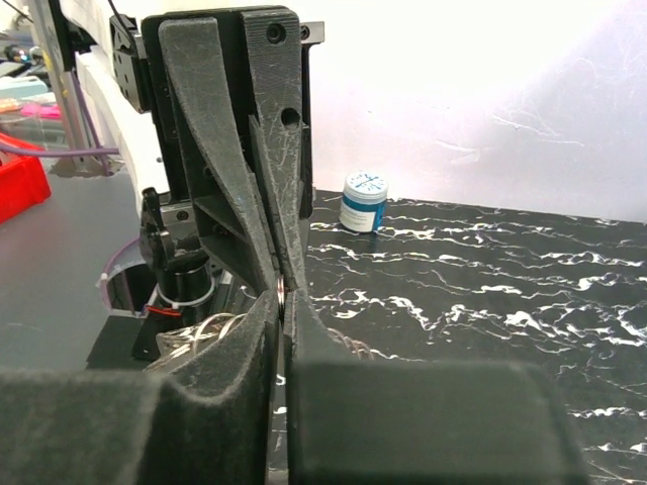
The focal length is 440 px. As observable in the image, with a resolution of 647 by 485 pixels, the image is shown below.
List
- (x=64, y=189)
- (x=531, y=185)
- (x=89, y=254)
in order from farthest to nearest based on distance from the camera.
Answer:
(x=531, y=185)
(x=64, y=189)
(x=89, y=254)

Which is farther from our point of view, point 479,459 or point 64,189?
point 64,189

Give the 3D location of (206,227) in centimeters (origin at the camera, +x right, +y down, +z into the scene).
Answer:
(-5.6, -0.7, 20.6)

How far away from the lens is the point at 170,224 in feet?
0.705

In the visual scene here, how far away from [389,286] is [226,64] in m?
0.439

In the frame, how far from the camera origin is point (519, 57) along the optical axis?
0.647 metres

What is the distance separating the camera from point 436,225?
692 millimetres

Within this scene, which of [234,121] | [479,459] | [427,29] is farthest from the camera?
[427,29]

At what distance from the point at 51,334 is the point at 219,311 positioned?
0.595 ft

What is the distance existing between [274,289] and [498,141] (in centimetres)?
67.0

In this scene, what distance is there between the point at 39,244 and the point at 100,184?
0.160 meters

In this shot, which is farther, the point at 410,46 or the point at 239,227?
the point at 410,46

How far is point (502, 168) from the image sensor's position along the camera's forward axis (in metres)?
0.749

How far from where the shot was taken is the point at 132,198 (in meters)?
0.673

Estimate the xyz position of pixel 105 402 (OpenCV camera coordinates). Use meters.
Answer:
(-0.016, 0.012, 0.031)

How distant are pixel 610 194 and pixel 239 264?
2.610ft

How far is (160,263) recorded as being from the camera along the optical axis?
432mm

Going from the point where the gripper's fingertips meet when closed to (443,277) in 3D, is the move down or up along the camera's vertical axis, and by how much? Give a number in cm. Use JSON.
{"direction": "down", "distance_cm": 2.8}

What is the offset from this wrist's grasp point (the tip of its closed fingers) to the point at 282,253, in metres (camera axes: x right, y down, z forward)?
(-0.001, -0.015, 0.013)

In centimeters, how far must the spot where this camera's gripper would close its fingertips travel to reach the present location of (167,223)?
9.6

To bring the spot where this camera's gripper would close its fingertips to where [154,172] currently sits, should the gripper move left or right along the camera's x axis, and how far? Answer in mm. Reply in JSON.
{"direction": "left", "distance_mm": 157}

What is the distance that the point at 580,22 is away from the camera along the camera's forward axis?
2.028ft

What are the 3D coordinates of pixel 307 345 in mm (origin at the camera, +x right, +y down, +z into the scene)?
(-3, 21, 91)

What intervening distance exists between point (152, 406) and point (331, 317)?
0.491 metres

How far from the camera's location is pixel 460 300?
56.6cm

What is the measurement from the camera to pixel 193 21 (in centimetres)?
15.9

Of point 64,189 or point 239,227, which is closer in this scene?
point 239,227
